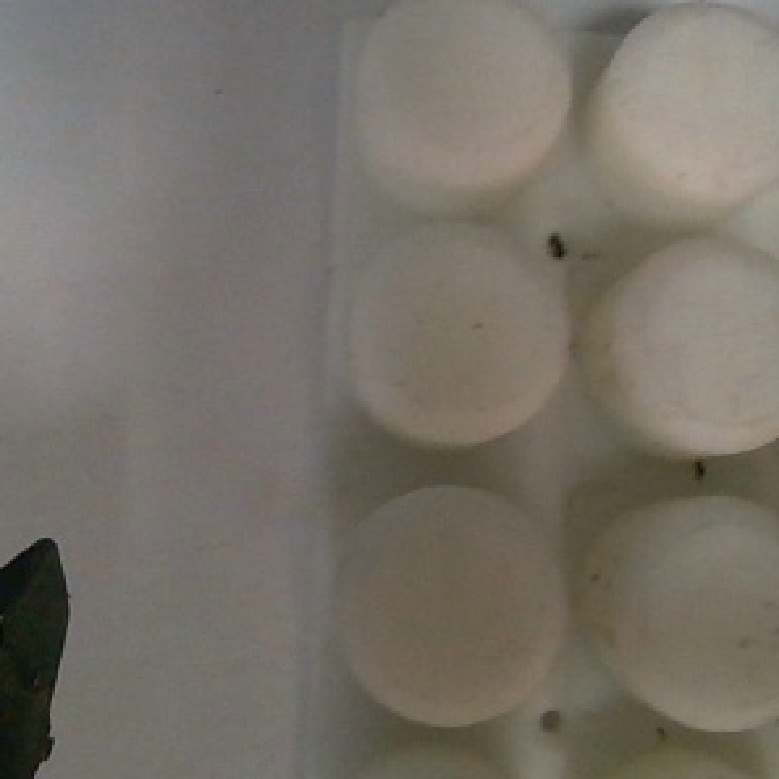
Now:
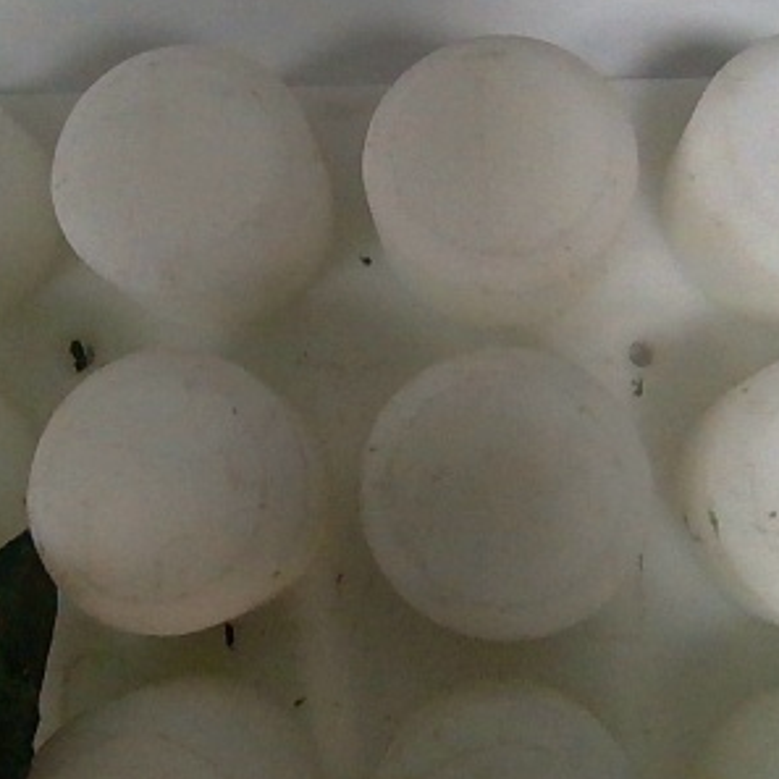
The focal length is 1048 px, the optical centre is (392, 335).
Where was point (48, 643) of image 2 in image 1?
on the gripper
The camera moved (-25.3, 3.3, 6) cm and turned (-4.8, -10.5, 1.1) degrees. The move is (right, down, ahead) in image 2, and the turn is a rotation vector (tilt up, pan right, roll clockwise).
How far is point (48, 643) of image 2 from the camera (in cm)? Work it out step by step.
In image 1: it moves with the camera, so can't triangulate
Depth by eye ≈ 10.3 cm
